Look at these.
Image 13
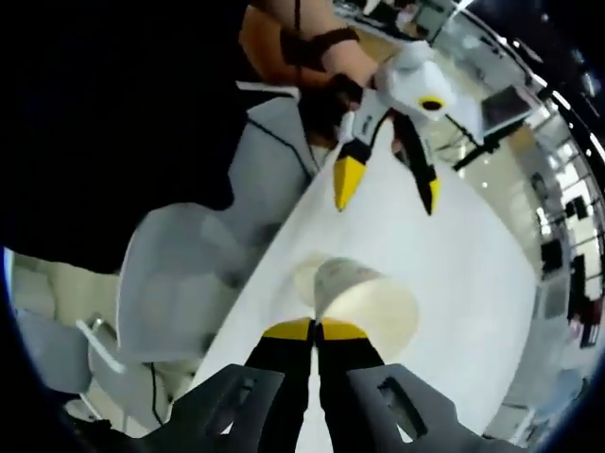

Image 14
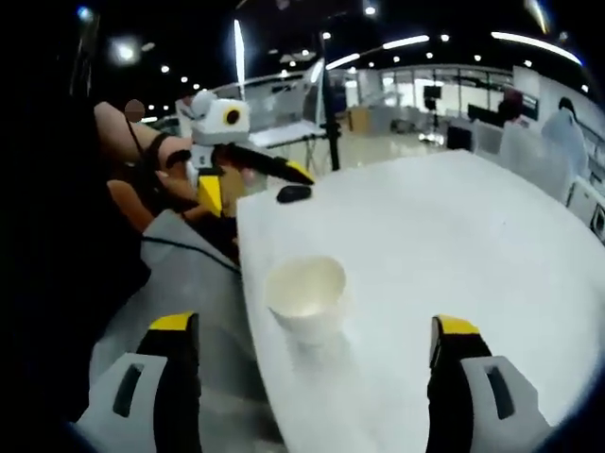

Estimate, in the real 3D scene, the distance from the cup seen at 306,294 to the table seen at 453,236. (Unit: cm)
It comes to 33.8 cm.
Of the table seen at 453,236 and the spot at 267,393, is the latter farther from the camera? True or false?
false
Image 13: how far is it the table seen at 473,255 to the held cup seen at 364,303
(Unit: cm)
Looks like 52.2 cm.
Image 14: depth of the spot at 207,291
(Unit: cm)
Its depth is about 25.4 cm.
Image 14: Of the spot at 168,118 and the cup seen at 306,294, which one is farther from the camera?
My answer is the spot at 168,118.
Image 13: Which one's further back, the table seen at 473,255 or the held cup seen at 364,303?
The table.
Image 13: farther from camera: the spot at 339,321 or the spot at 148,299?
The spot at 148,299 is the farther one.
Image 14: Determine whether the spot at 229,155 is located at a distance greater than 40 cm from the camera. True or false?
false
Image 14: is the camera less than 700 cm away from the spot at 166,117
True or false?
true
